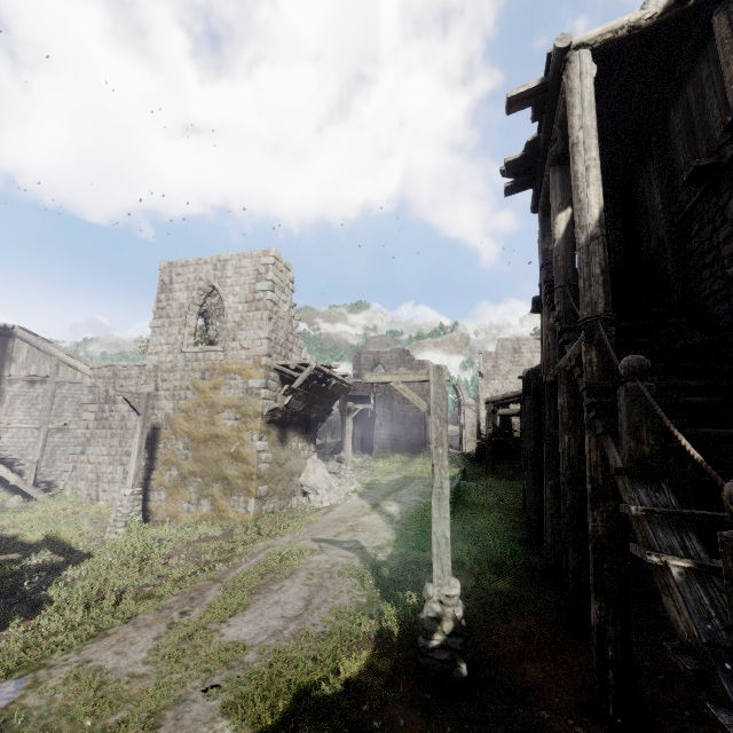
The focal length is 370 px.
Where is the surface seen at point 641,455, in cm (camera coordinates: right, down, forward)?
(285, 92, 379)

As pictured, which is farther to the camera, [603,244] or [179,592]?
[179,592]

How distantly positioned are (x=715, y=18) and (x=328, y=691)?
38.7 ft

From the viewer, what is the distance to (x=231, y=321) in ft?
51.7

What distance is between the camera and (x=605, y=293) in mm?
5488

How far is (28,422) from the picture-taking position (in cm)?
2194

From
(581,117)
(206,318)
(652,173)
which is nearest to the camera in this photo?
(581,117)

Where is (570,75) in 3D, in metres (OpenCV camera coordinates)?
(3.67, -5.23, 6.58)

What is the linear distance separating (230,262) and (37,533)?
12.7m

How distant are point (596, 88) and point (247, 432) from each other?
568 inches

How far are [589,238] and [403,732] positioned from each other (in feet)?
23.9

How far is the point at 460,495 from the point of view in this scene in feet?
61.3

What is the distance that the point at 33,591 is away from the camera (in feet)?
29.4

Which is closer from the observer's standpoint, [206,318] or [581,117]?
[581,117]

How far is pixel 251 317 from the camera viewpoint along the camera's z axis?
15.5m

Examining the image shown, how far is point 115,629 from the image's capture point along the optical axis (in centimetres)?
654

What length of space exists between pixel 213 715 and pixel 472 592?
5.83 metres

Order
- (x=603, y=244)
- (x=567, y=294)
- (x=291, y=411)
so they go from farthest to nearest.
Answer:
(x=291, y=411), (x=567, y=294), (x=603, y=244)

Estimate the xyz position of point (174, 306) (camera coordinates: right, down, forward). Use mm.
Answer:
(-8759, -2745, 16734)

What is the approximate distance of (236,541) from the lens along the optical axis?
11727mm

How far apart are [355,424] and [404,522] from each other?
904 inches

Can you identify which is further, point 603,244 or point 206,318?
point 206,318

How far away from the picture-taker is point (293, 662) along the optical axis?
5.68 meters
